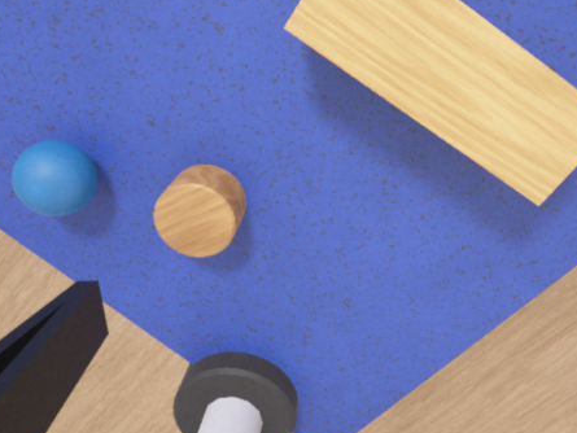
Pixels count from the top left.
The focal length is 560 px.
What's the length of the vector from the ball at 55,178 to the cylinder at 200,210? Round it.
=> 3 inches
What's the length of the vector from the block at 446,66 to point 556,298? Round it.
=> 42 inches
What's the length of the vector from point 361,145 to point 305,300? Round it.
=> 5 inches
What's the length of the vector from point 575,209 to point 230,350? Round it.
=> 10 inches
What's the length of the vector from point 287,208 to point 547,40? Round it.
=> 7 inches
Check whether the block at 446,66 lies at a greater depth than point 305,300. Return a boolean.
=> False
